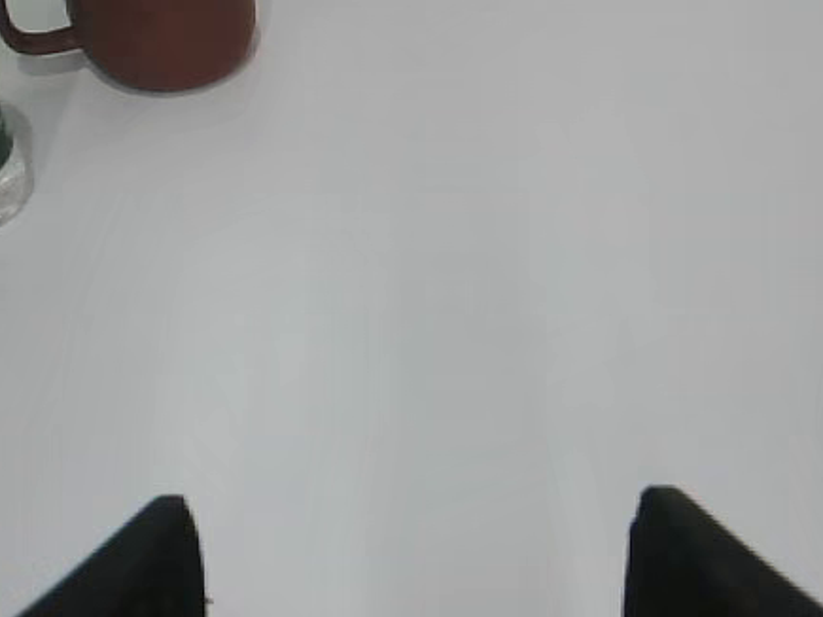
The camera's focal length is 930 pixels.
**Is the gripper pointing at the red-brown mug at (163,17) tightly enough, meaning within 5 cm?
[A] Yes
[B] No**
B

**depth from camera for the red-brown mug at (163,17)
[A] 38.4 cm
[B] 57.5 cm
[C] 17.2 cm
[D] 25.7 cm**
A

